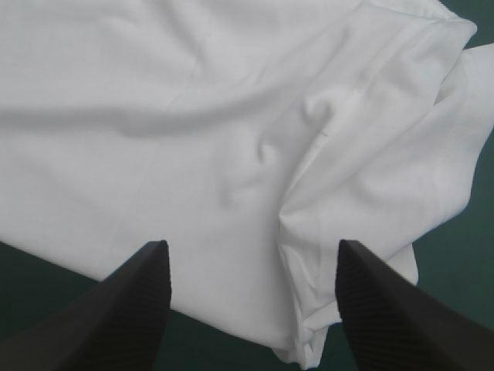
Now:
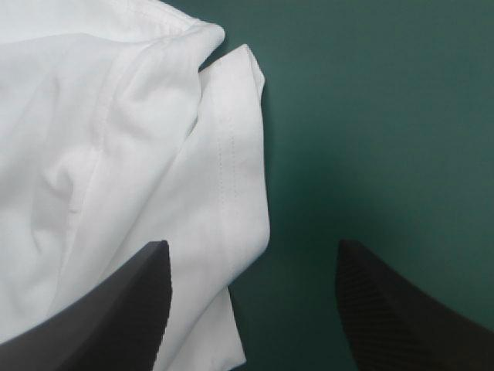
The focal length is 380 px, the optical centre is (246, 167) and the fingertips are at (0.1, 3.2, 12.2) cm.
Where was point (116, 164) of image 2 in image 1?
[377, 107]
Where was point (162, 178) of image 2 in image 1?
[410, 128]
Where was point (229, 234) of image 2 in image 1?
[440, 190]
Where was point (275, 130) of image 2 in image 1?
out of view
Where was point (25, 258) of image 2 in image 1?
[245, 164]
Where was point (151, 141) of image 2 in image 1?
[416, 96]
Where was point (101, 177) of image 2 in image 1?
[357, 114]
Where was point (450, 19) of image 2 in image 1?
out of view
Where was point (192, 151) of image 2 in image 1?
[442, 113]
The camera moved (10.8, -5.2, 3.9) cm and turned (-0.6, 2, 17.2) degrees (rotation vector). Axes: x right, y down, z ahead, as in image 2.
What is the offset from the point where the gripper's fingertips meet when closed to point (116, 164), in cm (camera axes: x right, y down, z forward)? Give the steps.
Same point in image 1: (377, 107)
Lens distortion: small
Corrected for the turn = (377, 107) rotated by (0.6, -2, -17.2) degrees = (339, 70)
Parallax in x = 339 − 116 = 223 px
Pixels from centre = 339 − 246 = 93 px
Depth = (focal length × move right − pixels from centre × move ahead) ÷ parallax = (380 × 10.8 − 93 × 3.9) ÷ 223 = (4104 − 362.7) ÷ 223 = 3741.3 ÷ 223 = 16.8 cm
Right of the camera = (x − centre x) × depth ÷ focal length = (116 − 246) × 16.8 ÷ 380 = -5.7 cm
Down from the camera = (y − centre y) × depth ÷ focal length = (164 − 167) × 16.8 ÷ 380 = -0.1 cm
From the fingertips = (right, down, depth) − fingertips = (-5.7, -0.1, 16.8) − (0.1, 3.2, 12.2) = (-5.8, -3.3, 4.6) cm
Between the fingers? no
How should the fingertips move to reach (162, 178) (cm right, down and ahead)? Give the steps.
Same point in image 1: (410, 128)
Lens distortion: small
Corrected for the turn = (410, 128) rotated by (0.6, -2, -17.2) degrees = (376, 80)
Parallax in x = 376 − 162 = 214 px
Pixels from centre = 376 − 246 = 130 px
Depth = (focal length × move right − pixels from centre × move ahead) ÷ parallax = (380 × 10.8 − 130 × 3.9) ÷ 214 = (4104 − 507) ÷ 214 = 3597 ÷ 214 = 16.8 cm
Right of the camera = (x − centre x) × depth ÷ focal length = (162 − 246) × 16.8 ÷ 380 = -3.7 cm
Down from the camera = (y − centre y) × depth ÷ focal length = (178 − 167) × 16.8 ÷ 380 = 0.5 cm
From the fingertips = (right, down, depth) − fingertips = (-3.7, 0.5, 16.8) − (0.1, 3.2, 12.2) = (-3.8, -2.7, 4.6) cm
Between the fingers? no
